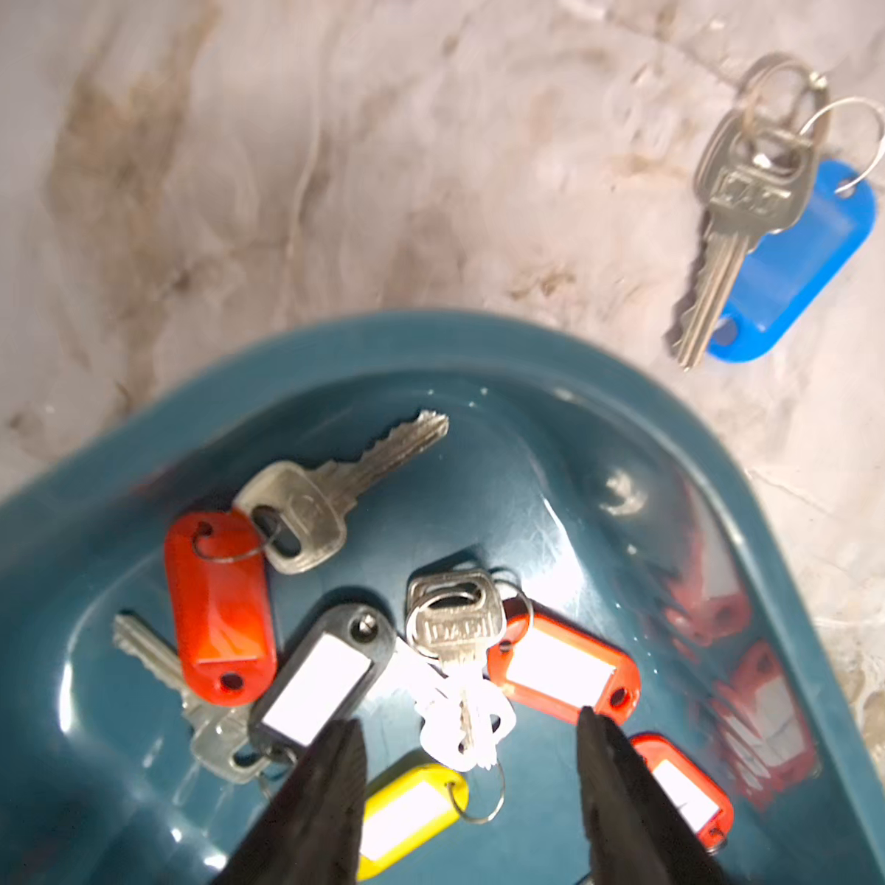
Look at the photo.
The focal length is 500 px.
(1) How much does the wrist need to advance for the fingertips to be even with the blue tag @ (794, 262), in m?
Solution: 0.059 meters
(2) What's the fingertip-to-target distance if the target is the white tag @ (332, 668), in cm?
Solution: 4.4 centimeters
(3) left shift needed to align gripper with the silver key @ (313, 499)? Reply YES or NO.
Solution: YES
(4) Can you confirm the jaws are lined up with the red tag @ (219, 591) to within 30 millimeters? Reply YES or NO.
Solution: NO
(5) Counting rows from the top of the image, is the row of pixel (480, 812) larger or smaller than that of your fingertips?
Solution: larger
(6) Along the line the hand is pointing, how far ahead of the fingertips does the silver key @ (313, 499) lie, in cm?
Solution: 3.6 centimeters
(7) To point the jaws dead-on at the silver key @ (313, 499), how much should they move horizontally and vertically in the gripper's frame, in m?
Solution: left by 0.037 meters, then up by 0.029 meters
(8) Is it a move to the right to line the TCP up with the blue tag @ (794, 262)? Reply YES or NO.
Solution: YES
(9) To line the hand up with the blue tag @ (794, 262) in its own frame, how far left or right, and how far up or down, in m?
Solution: right by 0.073 meters, then up by 0.074 meters
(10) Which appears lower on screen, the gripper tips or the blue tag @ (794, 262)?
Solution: the gripper tips
